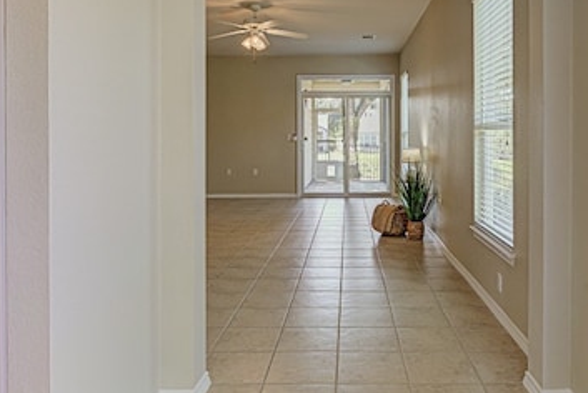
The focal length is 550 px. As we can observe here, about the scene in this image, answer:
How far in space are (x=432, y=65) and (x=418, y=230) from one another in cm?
183

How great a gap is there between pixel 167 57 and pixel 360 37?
19.6ft

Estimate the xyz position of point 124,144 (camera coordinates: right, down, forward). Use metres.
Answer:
(-0.59, -0.19, 1.99)

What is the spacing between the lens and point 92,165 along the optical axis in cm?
175

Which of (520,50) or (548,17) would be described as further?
(520,50)

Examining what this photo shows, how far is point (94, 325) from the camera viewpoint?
1.81 meters

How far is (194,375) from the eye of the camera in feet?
8.01

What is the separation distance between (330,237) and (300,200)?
11.7ft

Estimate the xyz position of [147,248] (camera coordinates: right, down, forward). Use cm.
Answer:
(-57, 20, 224)

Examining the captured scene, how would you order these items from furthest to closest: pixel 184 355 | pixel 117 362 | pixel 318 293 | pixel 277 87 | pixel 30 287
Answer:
1. pixel 277 87
2. pixel 318 293
3. pixel 184 355
4. pixel 117 362
5. pixel 30 287

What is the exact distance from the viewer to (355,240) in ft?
19.7

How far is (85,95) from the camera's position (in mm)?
1689

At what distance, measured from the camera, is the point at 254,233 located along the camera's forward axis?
6.55 metres

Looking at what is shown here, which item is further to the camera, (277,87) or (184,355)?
(277,87)

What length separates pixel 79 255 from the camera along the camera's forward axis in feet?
5.56

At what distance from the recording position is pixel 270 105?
397 inches

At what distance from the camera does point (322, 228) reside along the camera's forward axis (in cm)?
681

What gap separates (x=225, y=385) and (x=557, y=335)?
1474 millimetres

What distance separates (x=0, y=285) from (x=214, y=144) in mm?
8757

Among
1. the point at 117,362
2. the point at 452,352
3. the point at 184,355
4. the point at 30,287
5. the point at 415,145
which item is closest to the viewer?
the point at 30,287

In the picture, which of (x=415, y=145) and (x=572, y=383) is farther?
(x=415, y=145)

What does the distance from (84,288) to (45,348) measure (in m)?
0.21

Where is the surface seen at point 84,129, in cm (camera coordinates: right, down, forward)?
(-62, -21, 169)
